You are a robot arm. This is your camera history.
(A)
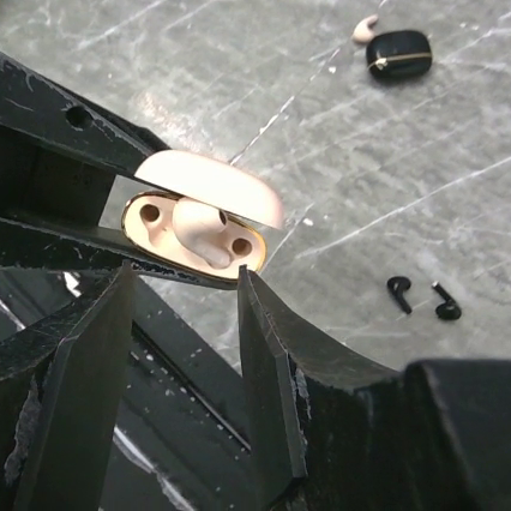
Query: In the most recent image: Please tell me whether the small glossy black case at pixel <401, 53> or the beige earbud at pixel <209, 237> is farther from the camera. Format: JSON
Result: {"result": "small glossy black case"}
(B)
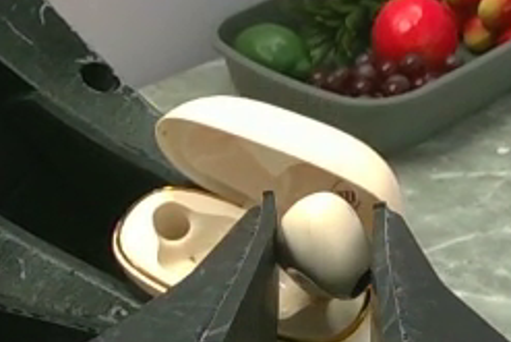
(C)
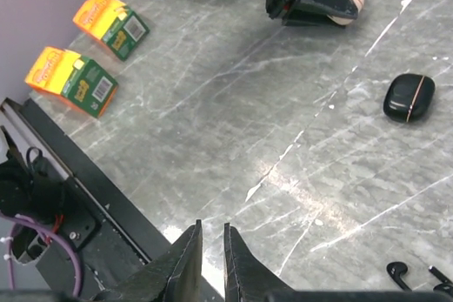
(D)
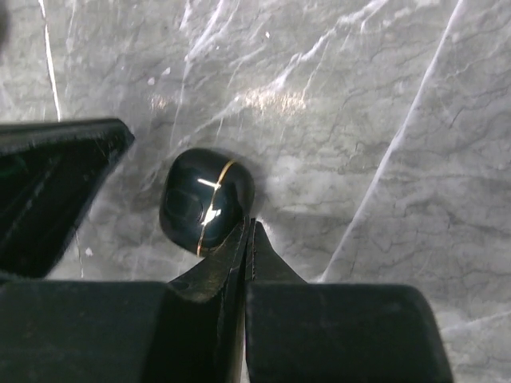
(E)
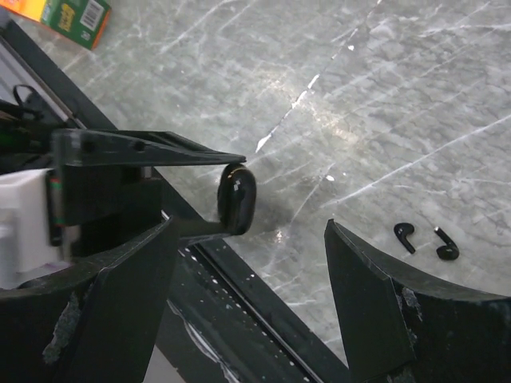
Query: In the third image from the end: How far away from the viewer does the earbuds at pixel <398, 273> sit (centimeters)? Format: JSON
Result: {"result_cm": 31.8}
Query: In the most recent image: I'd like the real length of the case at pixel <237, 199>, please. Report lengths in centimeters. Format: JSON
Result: {"result_cm": 5.5}
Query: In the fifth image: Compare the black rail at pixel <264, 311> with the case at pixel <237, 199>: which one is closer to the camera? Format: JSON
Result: {"result": "case"}
